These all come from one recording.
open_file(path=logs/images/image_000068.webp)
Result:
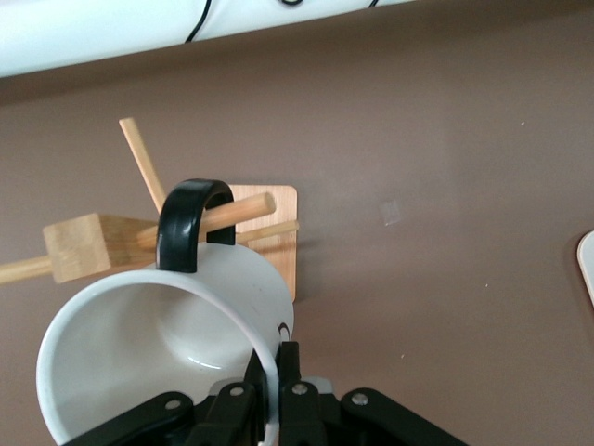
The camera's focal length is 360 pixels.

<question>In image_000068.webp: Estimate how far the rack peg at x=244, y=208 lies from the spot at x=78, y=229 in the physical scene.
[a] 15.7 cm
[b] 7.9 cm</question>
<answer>[b] 7.9 cm</answer>
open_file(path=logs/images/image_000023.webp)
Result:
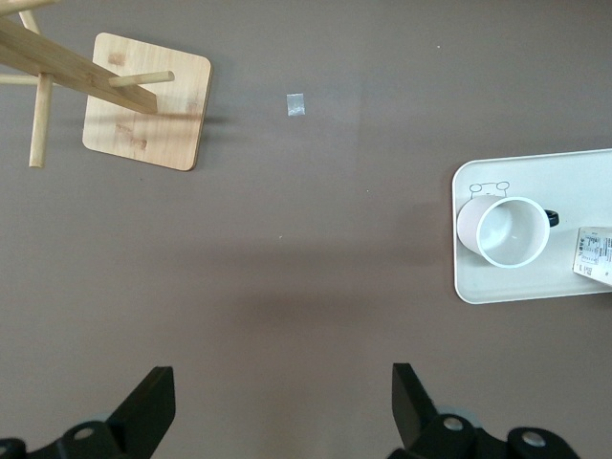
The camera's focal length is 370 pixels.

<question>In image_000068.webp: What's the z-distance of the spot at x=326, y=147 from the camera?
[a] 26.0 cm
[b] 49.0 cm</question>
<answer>[b] 49.0 cm</answer>
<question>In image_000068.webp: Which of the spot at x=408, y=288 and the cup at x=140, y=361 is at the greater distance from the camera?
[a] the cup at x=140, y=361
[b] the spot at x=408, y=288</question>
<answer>[b] the spot at x=408, y=288</answer>
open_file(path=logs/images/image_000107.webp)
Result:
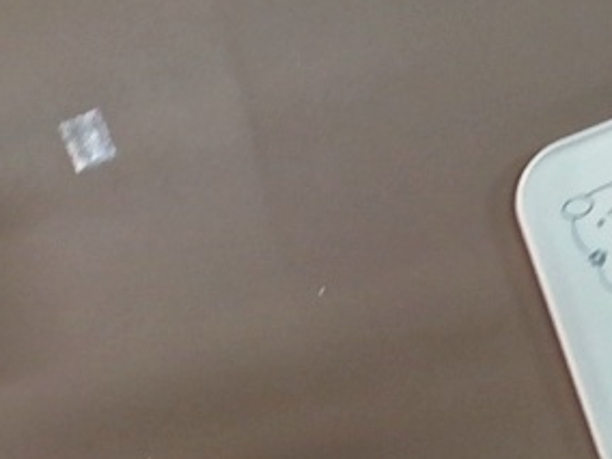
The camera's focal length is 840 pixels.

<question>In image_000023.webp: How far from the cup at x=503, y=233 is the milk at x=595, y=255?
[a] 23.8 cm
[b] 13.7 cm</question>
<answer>[b] 13.7 cm</answer>
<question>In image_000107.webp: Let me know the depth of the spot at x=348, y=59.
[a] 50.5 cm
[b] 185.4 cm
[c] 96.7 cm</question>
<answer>[a] 50.5 cm</answer>
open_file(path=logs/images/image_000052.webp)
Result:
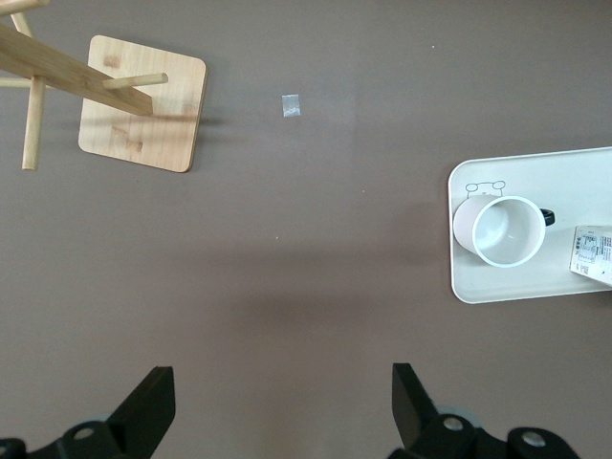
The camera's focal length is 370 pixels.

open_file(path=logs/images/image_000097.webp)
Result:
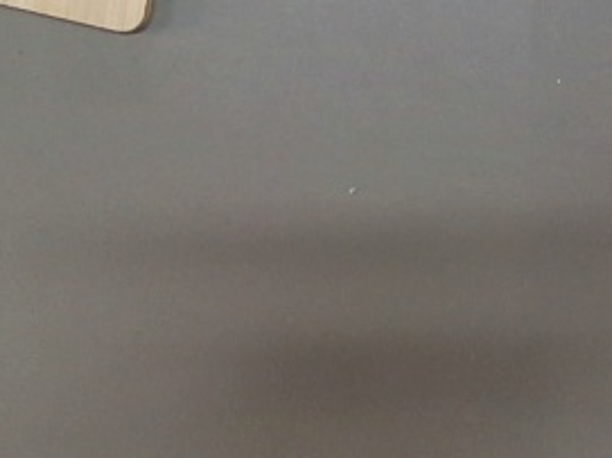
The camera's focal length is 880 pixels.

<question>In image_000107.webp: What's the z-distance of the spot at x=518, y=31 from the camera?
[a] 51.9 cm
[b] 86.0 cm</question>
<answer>[a] 51.9 cm</answer>
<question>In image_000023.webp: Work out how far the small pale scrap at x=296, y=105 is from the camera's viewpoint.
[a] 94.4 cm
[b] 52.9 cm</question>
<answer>[b] 52.9 cm</answer>
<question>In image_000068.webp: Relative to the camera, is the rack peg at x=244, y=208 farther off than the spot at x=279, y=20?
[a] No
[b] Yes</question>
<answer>[a] No</answer>
